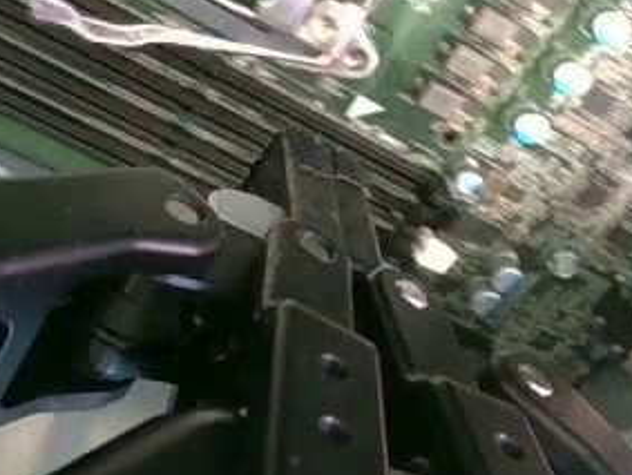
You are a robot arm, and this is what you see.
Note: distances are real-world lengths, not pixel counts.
The straight-line distance between the spot at (374, 442) and the spot at (141, 277) is 3.5 centimeters.
Weighing the spot at (141, 277) against the spot at (233, 74) for camera distance, the nearer is the spot at (141, 277).
Seen from the camera, the spot at (374, 442) lies at a depth of 8.4 centimeters.
The distance from the spot at (251, 27) to the spot at (233, 74) is 1.2 centimeters.
The spot at (505, 246) lies at roughly 24.5 centimeters from the camera.
In camera coordinates, the spot at (21, 141) has a depth of 21.6 centimeters.
From where the picture was taken, the spot at (59, 346) is about 10.3 centimeters away.
